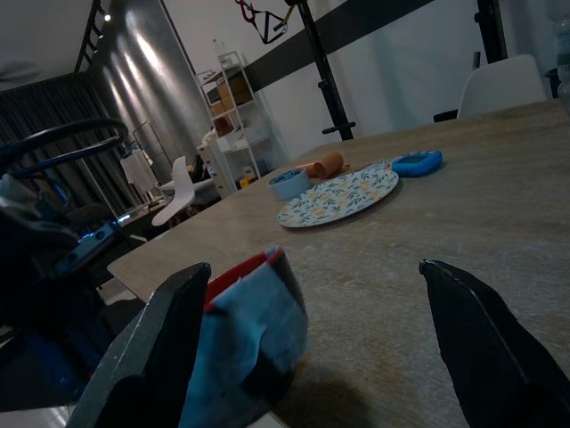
Give me the depth of the point at (437, 282).
Maybe 101 mm.
How much distance separates the camera from the point at (394, 255)?
I'd say 338 mm.
What's the length of the vector from the point at (281, 289) to the point at (337, 394)?
They're about 85 mm apart.
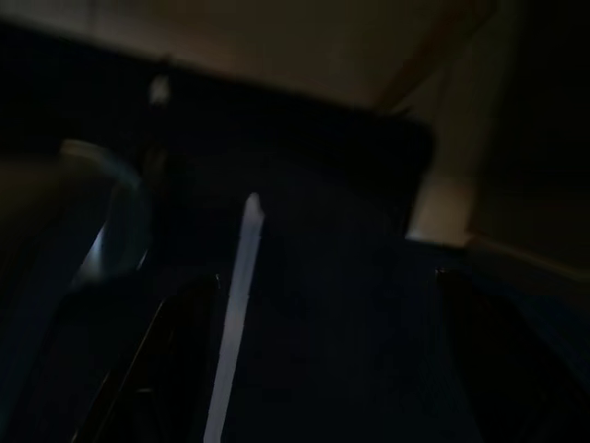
Give me the depth of the point at (242, 221).
Maybe 563 mm.
How much distance separates the camera from the point at (326, 265)?
I'd say 597 mm.
What's the length of the vector from the point at (149, 94) to the point at (242, 221)?
They're about 227 mm apart.
